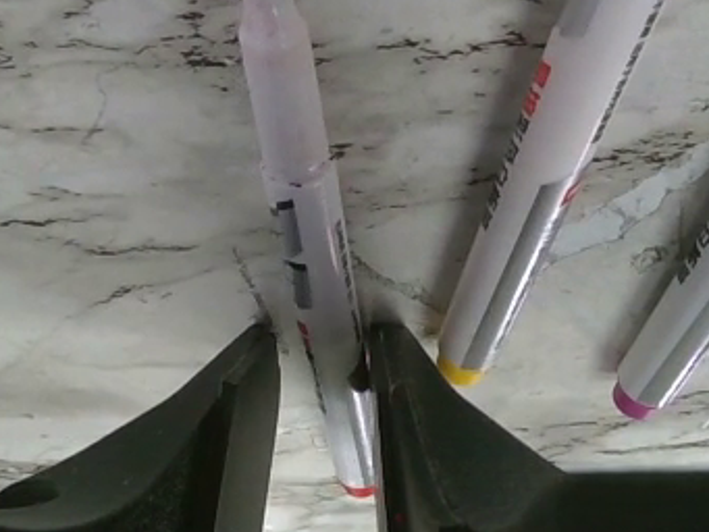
If I'm looking through this camera, how far away is pixel 17,28?
A. 6.2 inches B. 2.4 inches C. 3.8 inches
C
Depth difference? pixel 186,240 vs. pixel 398,391. [inches]
0.8 inches
Pixel 695,107 vs pixel 589,356: is the first one nearer the camera?
A. Yes B. No
A
Camera-to-pixel 524,264 range?
A. 2.8 inches B. 4.7 inches
B
Can you measure pixel 695,107 to pixel 344,44?
A. 0.7 inches B. 1.8 inches C. 0.5 inches D. 1.2 inches
B
Tell me the distance between the camera and pixel 344,44.
A. 3.9 inches B. 1.2 inches C. 2.2 inches
A
How long would a straight line from pixel 589,356 to pixel 186,240 be?
A. 3.1 inches B. 5.8 inches
A
